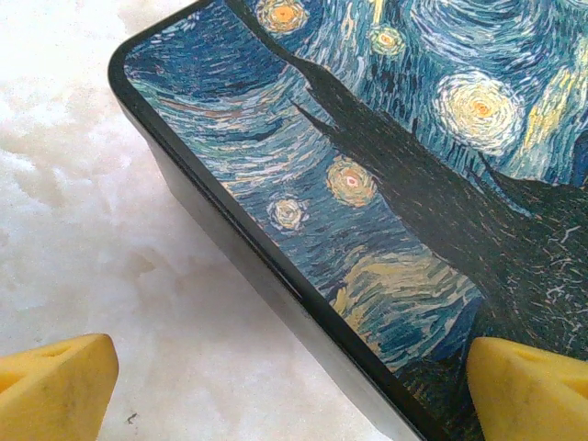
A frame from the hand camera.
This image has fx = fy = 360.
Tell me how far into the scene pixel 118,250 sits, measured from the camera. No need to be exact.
0.17 m or so.
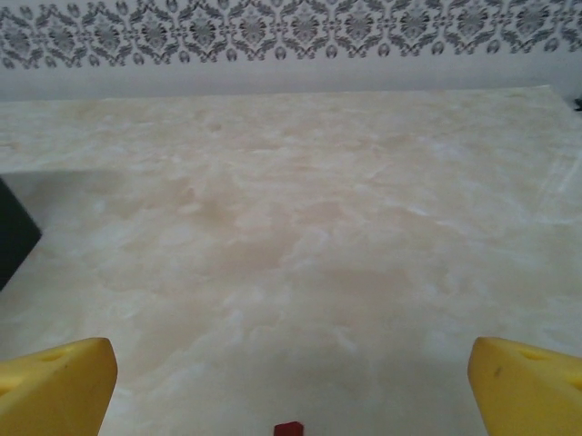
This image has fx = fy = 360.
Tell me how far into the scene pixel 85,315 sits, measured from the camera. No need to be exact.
0.22 m or so.
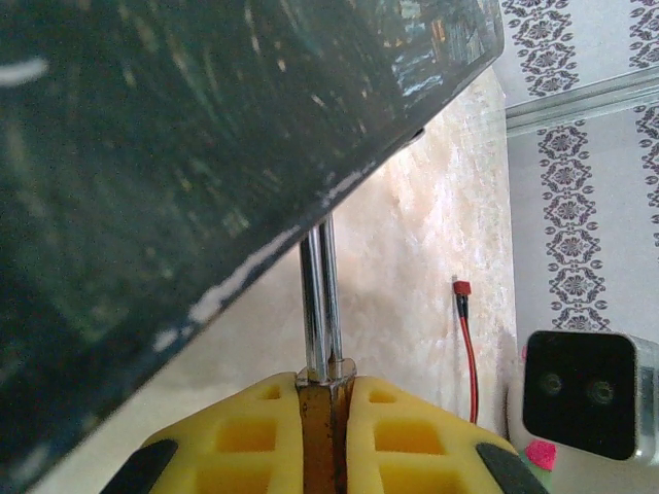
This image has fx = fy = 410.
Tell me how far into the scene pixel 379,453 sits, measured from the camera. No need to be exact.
0.06 m or so.
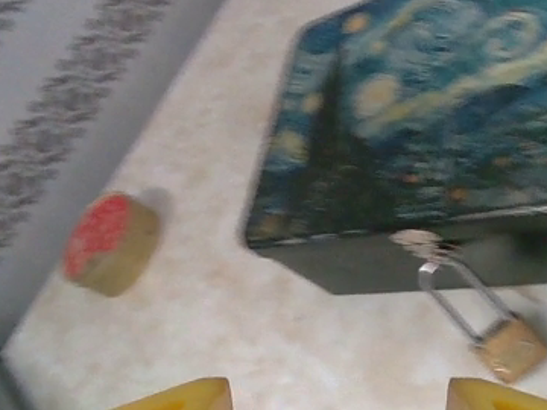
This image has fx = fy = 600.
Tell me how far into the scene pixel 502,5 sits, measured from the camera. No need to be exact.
0.30 m or so.
